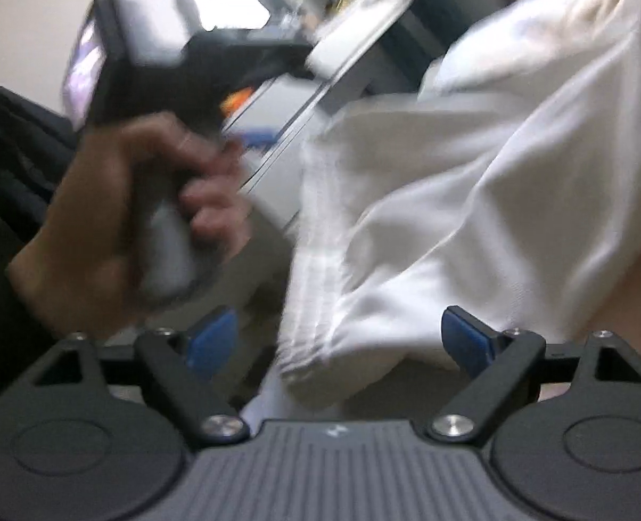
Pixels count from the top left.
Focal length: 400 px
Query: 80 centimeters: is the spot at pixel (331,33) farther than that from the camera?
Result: Yes
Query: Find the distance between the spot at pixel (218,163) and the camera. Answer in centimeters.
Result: 22 centimeters
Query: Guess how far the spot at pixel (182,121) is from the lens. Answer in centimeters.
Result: 23 centimeters
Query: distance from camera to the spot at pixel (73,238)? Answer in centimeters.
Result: 19 centimeters
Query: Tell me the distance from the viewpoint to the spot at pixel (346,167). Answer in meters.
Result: 0.47 meters
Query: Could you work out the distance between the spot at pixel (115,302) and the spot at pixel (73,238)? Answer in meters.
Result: 0.04 meters
